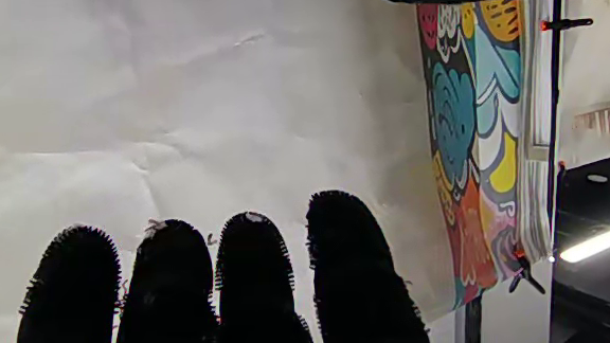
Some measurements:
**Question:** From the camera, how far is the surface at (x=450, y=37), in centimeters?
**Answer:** 126.0 centimeters

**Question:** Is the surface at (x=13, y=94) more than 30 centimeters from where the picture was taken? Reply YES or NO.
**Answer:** YES

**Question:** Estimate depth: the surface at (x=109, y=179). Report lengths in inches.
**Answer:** 33.0 inches

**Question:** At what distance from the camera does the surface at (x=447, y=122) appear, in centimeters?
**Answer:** 128.2 centimeters

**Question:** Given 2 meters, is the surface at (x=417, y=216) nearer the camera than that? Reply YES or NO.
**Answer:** YES

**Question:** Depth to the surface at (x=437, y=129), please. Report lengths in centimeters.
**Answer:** 127.1 centimeters

